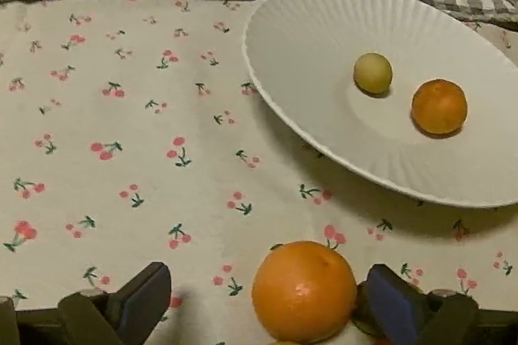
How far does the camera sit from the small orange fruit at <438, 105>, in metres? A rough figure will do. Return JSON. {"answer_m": 0.26}
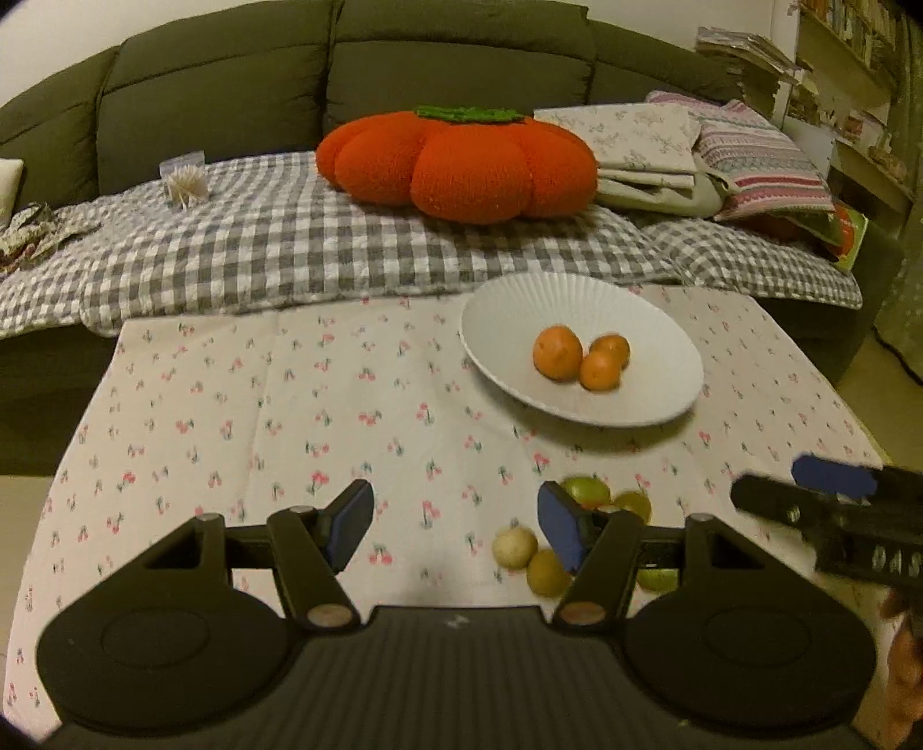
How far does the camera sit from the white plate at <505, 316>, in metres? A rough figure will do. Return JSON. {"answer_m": 0.38}
